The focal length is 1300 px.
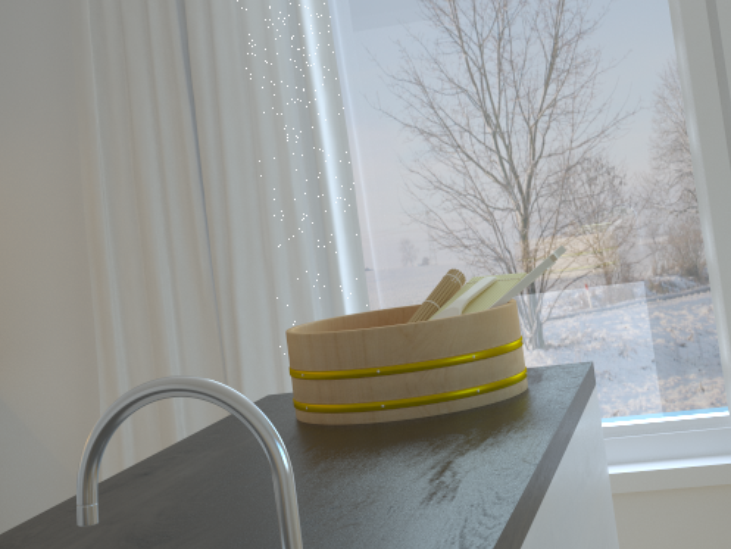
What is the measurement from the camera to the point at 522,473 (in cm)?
146

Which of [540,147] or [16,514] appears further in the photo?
[16,514]

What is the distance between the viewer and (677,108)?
10.9 feet

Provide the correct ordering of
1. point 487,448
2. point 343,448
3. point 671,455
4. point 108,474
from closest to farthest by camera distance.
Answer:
1. point 487,448
2. point 343,448
3. point 671,455
4. point 108,474

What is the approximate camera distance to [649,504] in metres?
3.32

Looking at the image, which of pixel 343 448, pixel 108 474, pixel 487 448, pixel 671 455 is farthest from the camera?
pixel 108 474

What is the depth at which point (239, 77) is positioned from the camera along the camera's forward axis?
134 inches

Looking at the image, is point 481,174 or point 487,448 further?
point 481,174

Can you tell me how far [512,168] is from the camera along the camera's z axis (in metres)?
3.43

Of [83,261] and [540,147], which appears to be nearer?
[540,147]

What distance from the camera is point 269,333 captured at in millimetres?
3420

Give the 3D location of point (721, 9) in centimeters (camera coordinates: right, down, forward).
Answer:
(91, -67, 323)

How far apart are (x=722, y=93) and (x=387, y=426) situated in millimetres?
1785

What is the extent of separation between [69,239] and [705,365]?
68.7 inches

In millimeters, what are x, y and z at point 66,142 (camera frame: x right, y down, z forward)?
(-831, -369, 3634)

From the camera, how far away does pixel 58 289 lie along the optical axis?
367 cm

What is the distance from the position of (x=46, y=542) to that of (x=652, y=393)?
7.25 ft

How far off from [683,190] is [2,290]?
1892 millimetres

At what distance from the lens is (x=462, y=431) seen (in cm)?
177

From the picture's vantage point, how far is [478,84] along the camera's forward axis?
343cm

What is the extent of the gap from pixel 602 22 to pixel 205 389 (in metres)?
2.69

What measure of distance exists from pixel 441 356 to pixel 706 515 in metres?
1.59

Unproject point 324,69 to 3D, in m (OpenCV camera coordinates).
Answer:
(-0.11, -0.54, 3.41)
